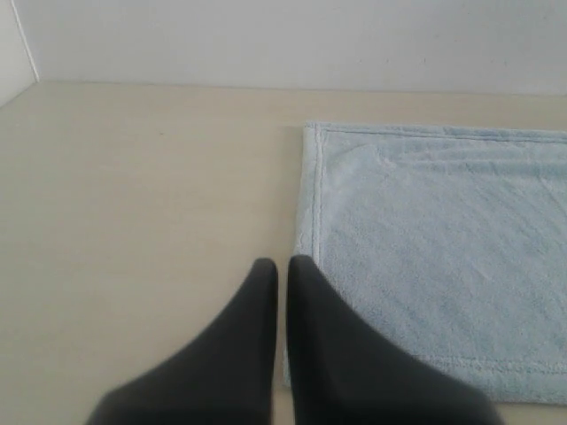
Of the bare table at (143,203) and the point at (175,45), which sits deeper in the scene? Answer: the point at (175,45)
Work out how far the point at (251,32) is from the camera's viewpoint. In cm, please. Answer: ~61 cm
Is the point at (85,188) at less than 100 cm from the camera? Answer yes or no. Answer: yes
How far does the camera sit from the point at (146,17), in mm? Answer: ~612 mm
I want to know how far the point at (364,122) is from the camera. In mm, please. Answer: ~575 mm
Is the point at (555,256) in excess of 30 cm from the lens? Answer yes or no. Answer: yes
